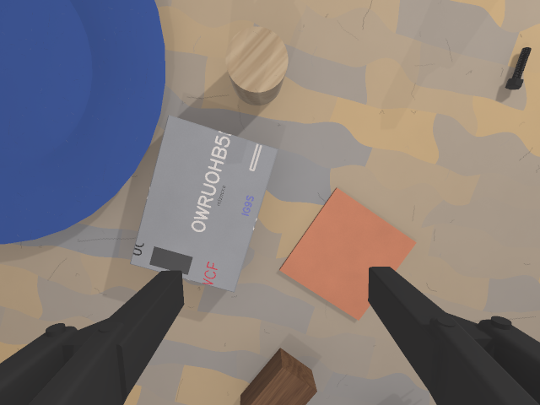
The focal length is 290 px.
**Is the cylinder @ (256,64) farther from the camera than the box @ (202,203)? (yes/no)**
no

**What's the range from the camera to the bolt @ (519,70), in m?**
The estimated depth of the bolt @ (519,70) from the camera is 0.226 m.

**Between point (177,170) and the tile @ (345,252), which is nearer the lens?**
Between point (177,170) and the tile @ (345,252), the nearer to the camera turns out to be point (177,170).

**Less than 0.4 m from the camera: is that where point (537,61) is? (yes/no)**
yes

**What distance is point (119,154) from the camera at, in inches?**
Point (119,154) appears at a camera distance of 8.6 in.

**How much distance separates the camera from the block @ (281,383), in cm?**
The estimated depth of the block @ (281,383) from the camera is 23.4 cm.

